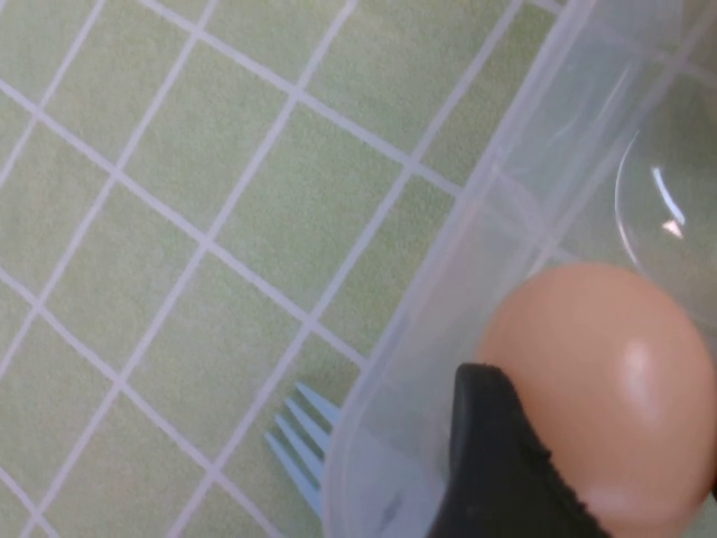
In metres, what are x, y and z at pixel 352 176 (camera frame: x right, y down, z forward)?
(-0.002, -0.025, 0.172)

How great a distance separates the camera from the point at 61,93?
0.697 feet

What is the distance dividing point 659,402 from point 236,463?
0.11 meters

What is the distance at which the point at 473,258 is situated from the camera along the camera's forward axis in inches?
6.35

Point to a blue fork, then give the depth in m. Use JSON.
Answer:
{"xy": [297, 443], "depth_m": 0.172}

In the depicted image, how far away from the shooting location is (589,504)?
0.11 meters

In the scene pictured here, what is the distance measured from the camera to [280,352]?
0.17 meters

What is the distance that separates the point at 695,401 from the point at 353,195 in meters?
0.09

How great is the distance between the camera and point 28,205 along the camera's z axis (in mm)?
212

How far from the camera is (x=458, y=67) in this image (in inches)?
6.47

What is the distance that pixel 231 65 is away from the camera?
0.19 meters

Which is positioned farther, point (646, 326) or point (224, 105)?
point (224, 105)

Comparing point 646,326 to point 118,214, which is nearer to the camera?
point 646,326

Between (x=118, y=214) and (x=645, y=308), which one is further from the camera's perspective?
(x=118, y=214)

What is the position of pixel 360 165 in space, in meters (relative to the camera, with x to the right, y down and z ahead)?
(0.000, -0.028, 0.171)

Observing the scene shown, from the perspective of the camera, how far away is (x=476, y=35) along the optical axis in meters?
0.16

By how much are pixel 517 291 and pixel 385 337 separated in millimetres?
49

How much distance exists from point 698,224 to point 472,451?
8.7 centimetres

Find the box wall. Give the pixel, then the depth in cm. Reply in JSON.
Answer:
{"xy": [493, 191], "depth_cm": 15.9}
